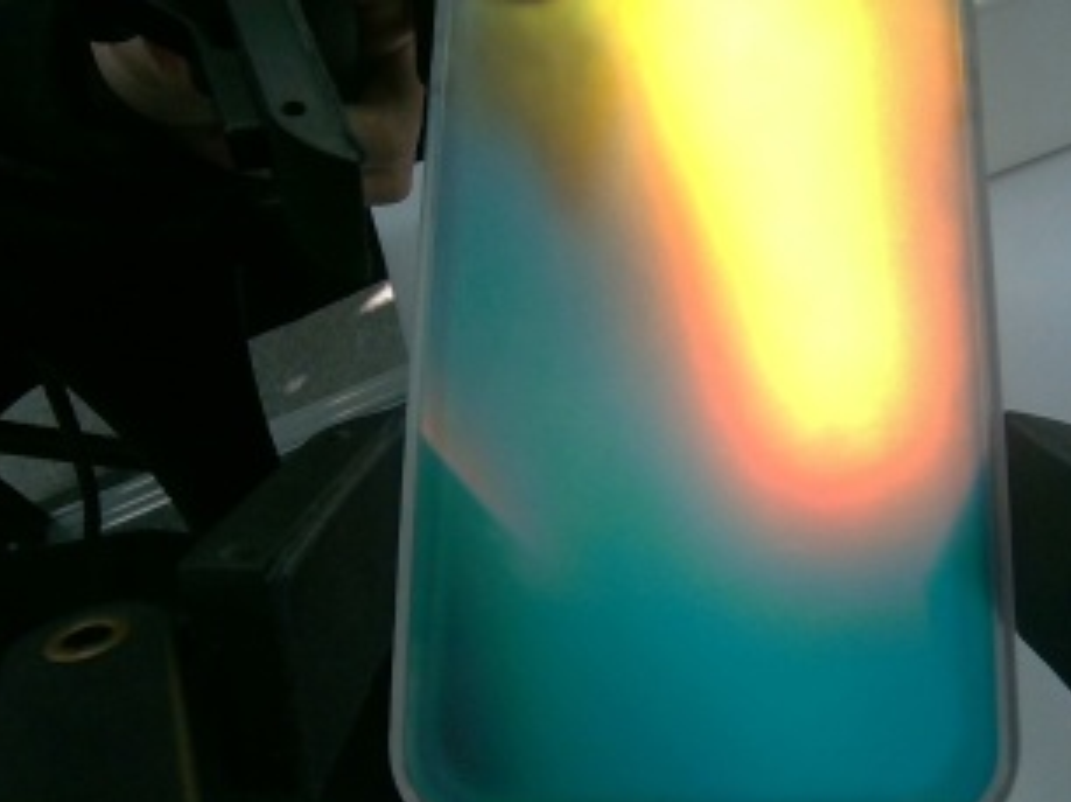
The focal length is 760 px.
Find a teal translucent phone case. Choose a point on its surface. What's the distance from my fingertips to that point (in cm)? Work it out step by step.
Where the fingertips would meet: at (688, 464), depth: about 11.2 cm
Teal translucent phone case: at (705, 656), depth: about 7.6 cm
Ahead = object depth - fingertip depth = 7.6 - 11.2 = -3.6 cm
Right of the fingertips: about -0.1 cm
Down from the fingertips: about 1.7 cm
Straight-line distance = sqrt(ahead^2 + right^2 + down^2) = sqrt((-3.6)^2 + (-0.1)^2 + 1.7^2) = 4.0 cm
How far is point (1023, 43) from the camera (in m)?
0.318
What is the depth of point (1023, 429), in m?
0.083
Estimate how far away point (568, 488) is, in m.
0.079
